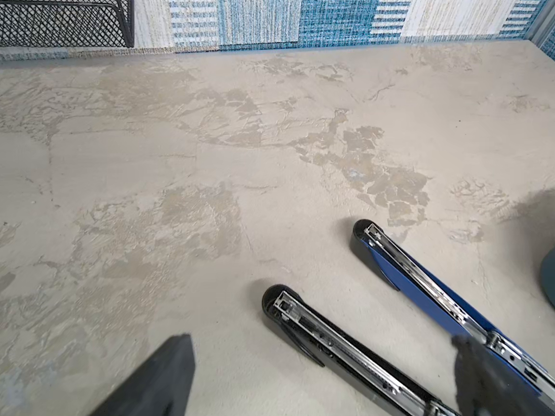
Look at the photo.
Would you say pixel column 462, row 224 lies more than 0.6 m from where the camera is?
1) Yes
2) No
2)
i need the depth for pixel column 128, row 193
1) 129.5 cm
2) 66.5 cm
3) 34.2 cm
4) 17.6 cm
3)
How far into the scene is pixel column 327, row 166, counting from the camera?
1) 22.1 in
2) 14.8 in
2)
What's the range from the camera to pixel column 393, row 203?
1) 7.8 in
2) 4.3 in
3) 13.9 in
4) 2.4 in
3)
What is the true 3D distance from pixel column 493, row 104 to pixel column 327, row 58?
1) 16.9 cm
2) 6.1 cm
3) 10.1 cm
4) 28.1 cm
4)
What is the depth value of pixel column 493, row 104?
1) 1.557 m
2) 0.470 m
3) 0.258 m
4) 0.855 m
2)
